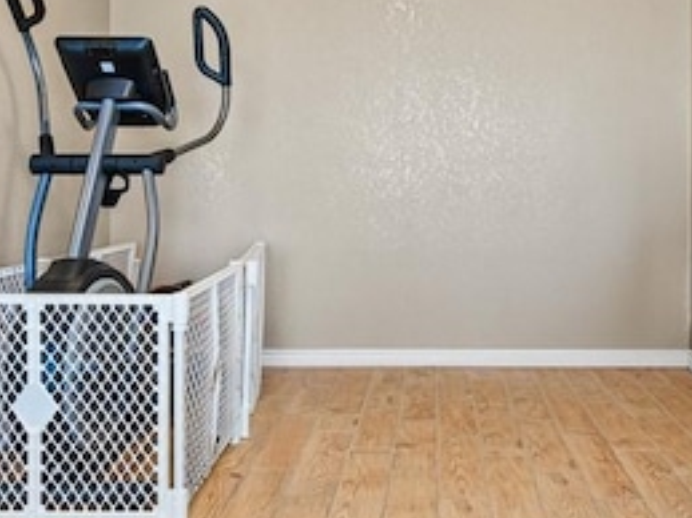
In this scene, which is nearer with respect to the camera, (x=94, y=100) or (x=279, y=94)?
(x=94, y=100)

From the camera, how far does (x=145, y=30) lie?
4.30 m

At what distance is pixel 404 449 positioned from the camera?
9.94 feet

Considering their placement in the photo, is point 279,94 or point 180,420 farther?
point 279,94

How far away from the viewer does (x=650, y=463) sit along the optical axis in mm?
2812

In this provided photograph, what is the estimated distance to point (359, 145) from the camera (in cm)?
422

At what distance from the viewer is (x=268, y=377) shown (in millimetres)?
4157

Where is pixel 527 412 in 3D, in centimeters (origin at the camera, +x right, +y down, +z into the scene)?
(76, 63, 345)

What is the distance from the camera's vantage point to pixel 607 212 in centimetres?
412

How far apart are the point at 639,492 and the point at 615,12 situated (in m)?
2.49

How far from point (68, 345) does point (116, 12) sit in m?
2.36

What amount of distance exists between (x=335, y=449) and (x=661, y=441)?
46.7 inches

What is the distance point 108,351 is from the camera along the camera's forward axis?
8.27 ft

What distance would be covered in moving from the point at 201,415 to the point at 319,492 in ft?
1.44

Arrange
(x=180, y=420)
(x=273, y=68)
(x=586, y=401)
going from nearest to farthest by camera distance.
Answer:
(x=180, y=420), (x=586, y=401), (x=273, y=68)

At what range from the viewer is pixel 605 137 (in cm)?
409

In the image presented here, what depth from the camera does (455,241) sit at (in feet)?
13.9

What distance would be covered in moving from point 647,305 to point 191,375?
8.24ft

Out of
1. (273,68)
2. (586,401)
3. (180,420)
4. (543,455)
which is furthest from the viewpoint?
(273,68)

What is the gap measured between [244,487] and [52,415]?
62 centimetres

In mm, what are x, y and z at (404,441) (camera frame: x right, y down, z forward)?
(226, 664, 3120)

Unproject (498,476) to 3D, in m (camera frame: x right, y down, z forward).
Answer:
(0.50, 0.70, 2.73)

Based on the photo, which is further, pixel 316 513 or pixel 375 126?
pixel 375 126
